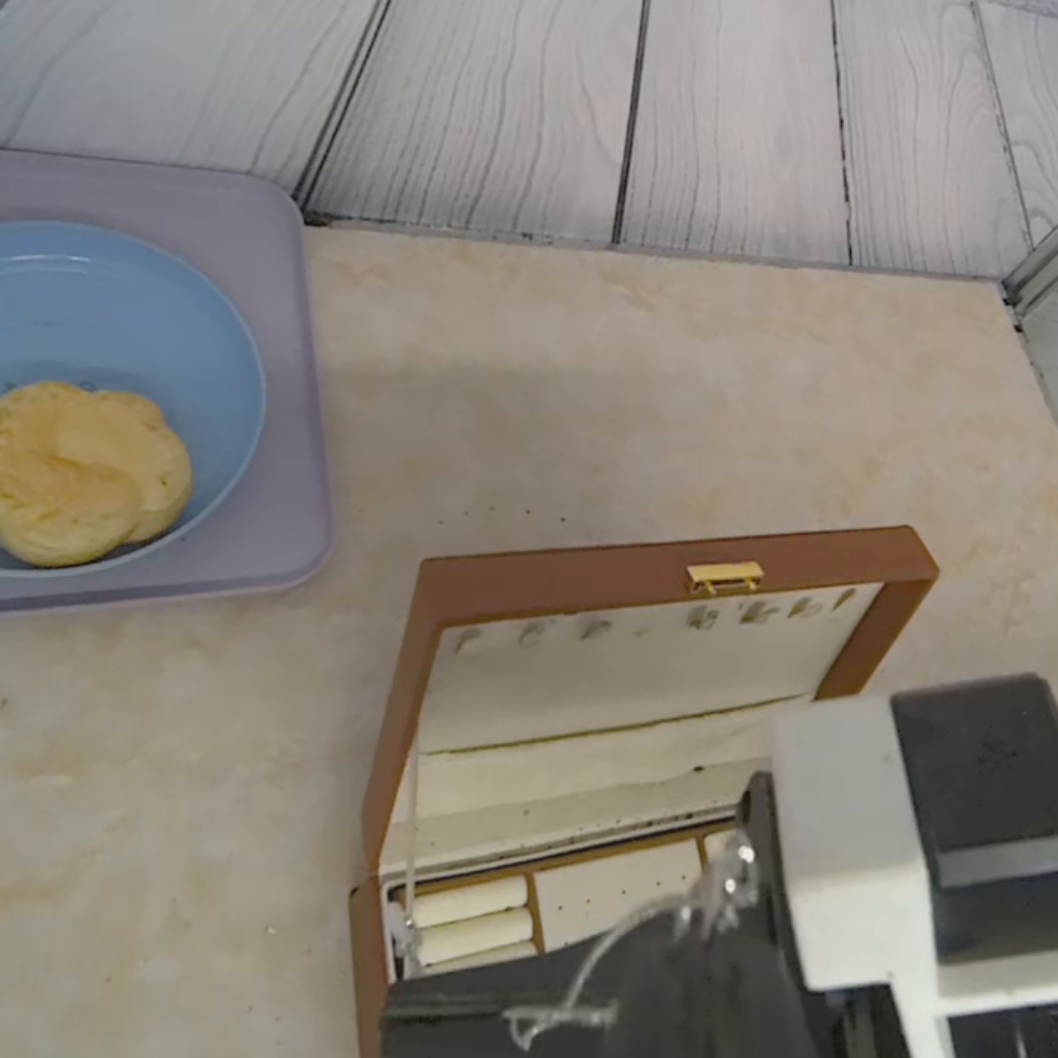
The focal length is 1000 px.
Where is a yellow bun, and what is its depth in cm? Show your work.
Position in the image: (65, 475)
Opposite edges: (36, 383), (96, 557)
Size in the image = √((96 − 36)² + (557 − 383)²) = 184 px
Real size ≈ 8.7 cm
Depth = focal length × real size / size in the image = 1000 × 8.7 / 184 = 47.3 cm
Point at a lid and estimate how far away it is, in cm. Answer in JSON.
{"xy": [595, 681], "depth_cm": 44.1}
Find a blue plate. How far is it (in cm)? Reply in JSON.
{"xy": [5, 306], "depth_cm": 53.7}
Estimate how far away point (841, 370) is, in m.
0.810
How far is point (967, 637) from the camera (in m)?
0.734
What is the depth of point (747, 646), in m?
0.467
